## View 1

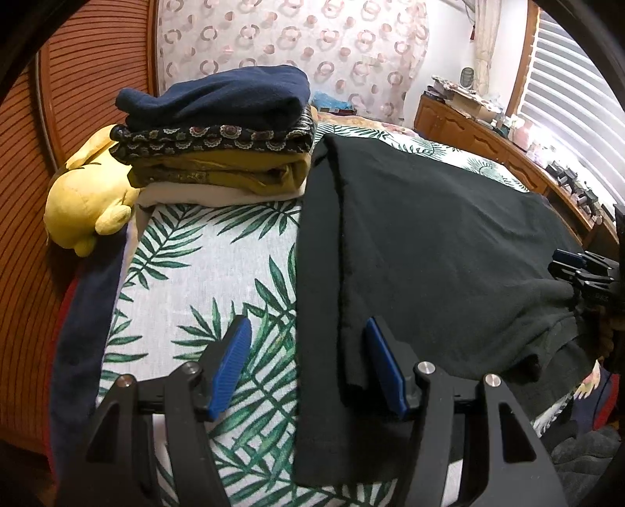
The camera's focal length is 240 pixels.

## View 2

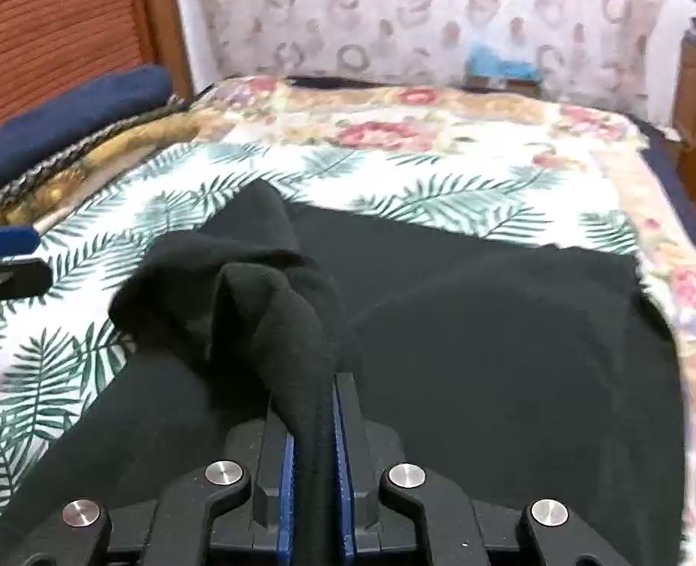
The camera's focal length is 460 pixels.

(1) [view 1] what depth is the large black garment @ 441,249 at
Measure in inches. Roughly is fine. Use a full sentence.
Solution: Relative to the camera, the large black garment @ 441,249 sits at a depth of 7 inches.
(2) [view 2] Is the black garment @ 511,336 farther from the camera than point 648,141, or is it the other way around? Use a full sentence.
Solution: Seen from the camera, of the black garment @ 511,336 and point 648,141 the further one is point 648,141.
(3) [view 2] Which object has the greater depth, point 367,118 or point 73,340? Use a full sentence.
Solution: Of point 367,118 and point 73,340, the one farther from the camera is point 367,118.
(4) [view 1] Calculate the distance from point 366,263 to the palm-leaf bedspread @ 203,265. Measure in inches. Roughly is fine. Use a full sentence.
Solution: The actual distance between point 366,263 and the palm-leaf bedspread @ 203,265 is close to 4 inches.
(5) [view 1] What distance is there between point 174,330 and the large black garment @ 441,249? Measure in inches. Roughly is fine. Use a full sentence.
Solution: Between point 174,330 and the large black garment @ 441,249, the distance is 8 inches.
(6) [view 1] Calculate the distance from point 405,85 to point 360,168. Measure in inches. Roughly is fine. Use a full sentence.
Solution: The estimated distance from point 360,168 to point 405,85 is 86 inches.
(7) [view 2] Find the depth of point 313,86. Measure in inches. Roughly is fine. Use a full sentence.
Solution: The camera is separated from point 313,86 by 57 inches.
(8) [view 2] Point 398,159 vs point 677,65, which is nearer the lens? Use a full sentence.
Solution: In the comparison between point 398,159 and point 677,65, the closer to the camera is point 398,159.
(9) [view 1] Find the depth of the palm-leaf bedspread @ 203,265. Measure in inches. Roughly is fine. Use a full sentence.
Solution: From where the picture was taken, the palm-leaf bedspread @ 203,265 is about 6 inches away.
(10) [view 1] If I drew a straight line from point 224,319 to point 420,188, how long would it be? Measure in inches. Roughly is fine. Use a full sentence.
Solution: The direct distance between point 224,319 and point 420,188 works out to 8 inches.
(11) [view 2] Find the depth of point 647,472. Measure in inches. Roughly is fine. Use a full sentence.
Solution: In camera coordinates, point 647,472 has a depth of 7 inches.
